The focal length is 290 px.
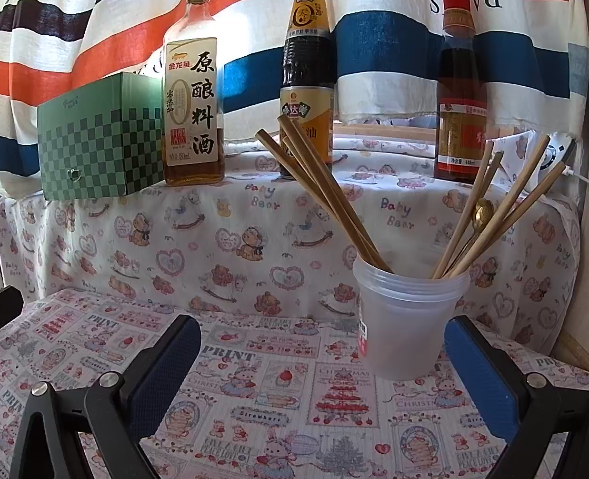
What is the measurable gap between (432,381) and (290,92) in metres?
0.31

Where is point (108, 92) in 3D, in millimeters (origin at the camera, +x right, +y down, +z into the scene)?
(-196, -147, 229)

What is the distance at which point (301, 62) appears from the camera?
261mm

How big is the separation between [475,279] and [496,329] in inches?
2.83

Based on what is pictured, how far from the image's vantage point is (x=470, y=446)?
138mm

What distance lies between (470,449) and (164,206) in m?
0.35

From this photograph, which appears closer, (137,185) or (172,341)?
(172,341)

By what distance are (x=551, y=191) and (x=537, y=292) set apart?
5.11 inches

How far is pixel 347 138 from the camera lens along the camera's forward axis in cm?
37.5

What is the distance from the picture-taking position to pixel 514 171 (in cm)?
30.1

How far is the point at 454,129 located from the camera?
26.7 cm

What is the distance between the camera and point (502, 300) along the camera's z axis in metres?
0.27

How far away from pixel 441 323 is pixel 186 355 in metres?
0.18

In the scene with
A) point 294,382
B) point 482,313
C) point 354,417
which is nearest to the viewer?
point 354,417

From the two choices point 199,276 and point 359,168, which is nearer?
point 199,276

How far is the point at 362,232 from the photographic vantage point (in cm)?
21.8

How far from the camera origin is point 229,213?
284 mm

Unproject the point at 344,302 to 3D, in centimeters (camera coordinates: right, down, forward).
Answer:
(5.2, 6.7, 30.1)

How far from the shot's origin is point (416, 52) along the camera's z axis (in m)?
0.23

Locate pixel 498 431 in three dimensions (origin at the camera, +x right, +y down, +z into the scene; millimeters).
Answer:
(54, 54, 52)

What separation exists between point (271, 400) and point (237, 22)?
391mm

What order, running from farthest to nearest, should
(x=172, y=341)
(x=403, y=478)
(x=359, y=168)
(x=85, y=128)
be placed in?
(x=359, y=168)
(x=85, y=128)
(x=403, y=478)
(x=172, y=341)

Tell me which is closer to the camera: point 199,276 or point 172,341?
point 172,341
